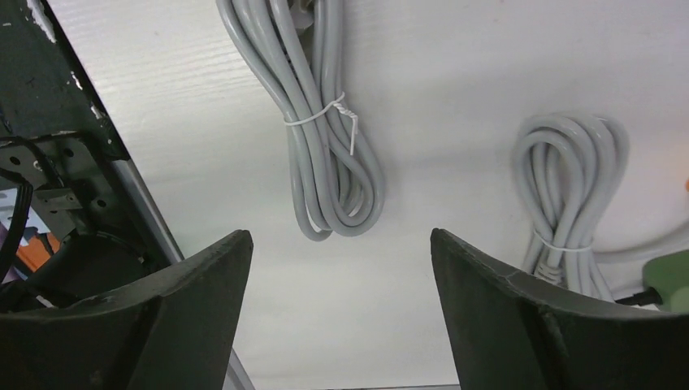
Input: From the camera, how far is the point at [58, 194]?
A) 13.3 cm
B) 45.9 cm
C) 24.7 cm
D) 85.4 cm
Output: C) 24.7 cm
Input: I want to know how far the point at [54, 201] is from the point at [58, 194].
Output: 1.0 cm
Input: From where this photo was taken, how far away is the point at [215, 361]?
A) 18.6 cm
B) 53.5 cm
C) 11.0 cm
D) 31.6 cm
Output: C) 11.0 cm
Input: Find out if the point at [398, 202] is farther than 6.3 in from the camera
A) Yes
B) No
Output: A) Yes
